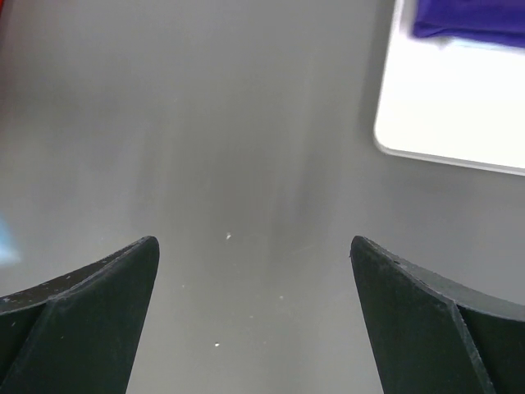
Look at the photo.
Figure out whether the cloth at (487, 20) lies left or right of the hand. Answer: I'm going with right.
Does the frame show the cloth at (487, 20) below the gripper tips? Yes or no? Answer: No.
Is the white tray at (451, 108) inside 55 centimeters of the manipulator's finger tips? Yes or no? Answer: yes
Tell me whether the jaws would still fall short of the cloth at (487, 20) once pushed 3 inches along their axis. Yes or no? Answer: yes
